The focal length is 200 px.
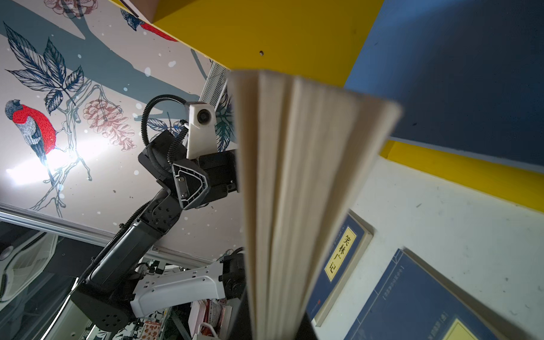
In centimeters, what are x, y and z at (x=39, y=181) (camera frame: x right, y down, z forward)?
(-74.7, 3.5, 64.5)

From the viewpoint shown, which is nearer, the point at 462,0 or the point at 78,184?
the point at 462,0

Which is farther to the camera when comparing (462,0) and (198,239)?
(198,239)

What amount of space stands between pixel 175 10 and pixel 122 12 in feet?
1.651

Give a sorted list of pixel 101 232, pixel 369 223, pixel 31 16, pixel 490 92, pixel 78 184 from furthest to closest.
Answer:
pixel 101 232, pixel 78 184, pixel 31 16, pixel 369 223, pixel 490 92

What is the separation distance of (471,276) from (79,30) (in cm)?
94.1

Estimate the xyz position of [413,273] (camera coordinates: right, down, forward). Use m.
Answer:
(0.175, 0.119, 0.254)

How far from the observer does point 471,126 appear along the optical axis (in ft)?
0.421

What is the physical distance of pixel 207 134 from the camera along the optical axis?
31.4 centimetres

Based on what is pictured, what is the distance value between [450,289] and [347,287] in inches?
5.95

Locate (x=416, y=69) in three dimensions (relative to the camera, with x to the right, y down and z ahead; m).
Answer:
(0.133, -0.087, 0.183)

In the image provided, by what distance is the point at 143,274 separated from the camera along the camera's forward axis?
470 mm

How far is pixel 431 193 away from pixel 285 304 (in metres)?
0.301

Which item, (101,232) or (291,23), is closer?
(291,23)

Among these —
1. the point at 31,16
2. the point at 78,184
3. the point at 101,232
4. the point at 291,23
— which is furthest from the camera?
the point at 101,232

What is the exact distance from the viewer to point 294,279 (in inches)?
2.43

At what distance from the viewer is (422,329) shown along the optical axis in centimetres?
22.4

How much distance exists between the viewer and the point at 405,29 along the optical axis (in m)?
0.215

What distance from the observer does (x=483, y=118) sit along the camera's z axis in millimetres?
124

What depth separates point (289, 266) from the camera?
61 mm

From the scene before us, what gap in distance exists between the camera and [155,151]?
34.9 cm

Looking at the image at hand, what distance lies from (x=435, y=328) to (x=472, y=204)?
13.2cm

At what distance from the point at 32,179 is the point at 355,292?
3.157ft
